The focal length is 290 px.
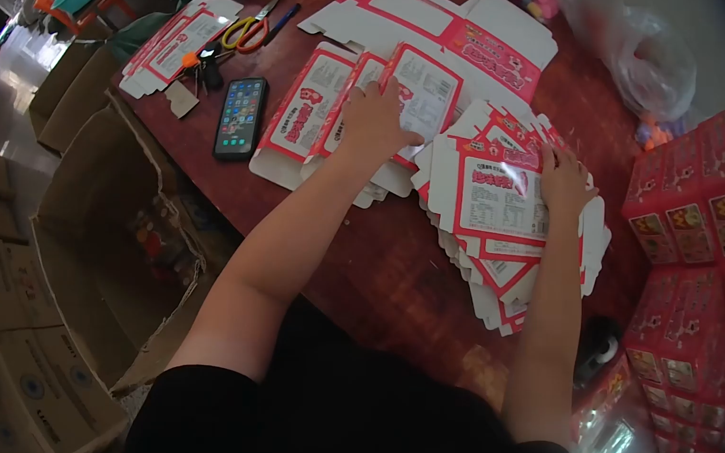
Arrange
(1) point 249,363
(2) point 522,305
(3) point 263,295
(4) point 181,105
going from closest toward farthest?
(1) point 249,363
(3) point 263,295
(2) point 522,305
(4) point 181,105

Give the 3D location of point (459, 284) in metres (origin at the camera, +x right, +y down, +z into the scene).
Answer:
(0.153, 0.091, 0.437)

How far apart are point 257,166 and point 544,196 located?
0.45 m

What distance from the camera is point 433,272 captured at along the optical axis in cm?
43.8

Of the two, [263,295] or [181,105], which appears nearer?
[263,295]

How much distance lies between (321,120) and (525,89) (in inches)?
16.46

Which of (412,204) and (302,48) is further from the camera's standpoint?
(302,48)

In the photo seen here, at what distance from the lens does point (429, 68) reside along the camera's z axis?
426 mm

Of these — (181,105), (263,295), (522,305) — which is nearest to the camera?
(263,295)

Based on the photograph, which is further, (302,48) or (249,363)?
(302,48)

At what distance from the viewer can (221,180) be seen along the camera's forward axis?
1.456 ft

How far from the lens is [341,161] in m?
0.32

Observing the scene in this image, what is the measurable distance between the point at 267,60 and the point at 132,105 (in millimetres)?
333

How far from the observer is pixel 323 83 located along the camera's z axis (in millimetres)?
436

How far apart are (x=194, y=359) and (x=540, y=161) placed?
52.1 centimetres

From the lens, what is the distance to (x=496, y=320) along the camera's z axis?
1.355 feet

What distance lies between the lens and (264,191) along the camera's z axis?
1.453 feet

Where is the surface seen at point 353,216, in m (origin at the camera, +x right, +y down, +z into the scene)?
(-0.013, -0.015, 0.447)

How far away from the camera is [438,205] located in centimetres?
40.4

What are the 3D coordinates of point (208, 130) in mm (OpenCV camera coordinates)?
(-275, -176, 455)

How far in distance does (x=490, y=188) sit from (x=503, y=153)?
6.4 centimetres

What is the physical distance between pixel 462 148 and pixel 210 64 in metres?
0.50

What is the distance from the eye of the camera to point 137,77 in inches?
18.24
